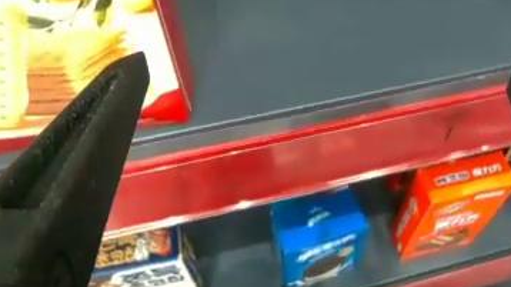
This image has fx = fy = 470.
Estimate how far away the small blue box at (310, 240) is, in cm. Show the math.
Real size ≈ 9.8 cm
Edge pixels: (279, 247), (369, 229)
Apparent size = √((369 − 279)² + (247 − 229)²) = 92 px
Depth = focal length × real size / apparent size = 470 × 9.8 / 92 = 50.1 cm
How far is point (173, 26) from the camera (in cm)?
22.6
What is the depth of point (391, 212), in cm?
63.6
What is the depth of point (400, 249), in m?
0.595
